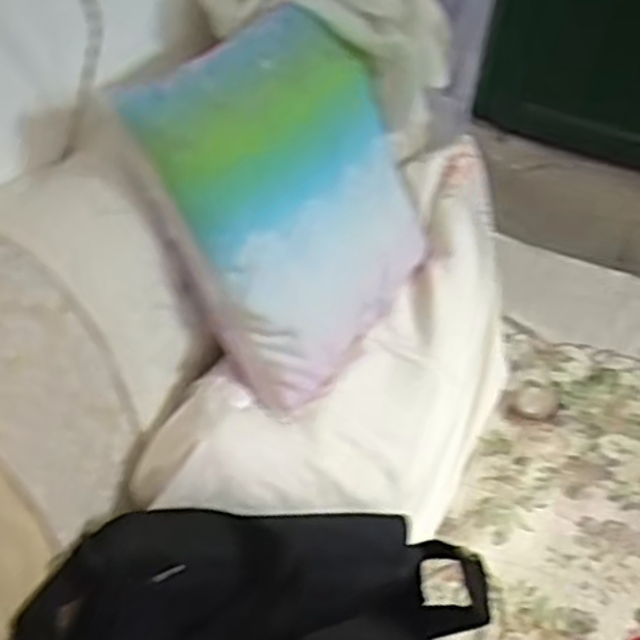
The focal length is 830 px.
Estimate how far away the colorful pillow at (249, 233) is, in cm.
91.1
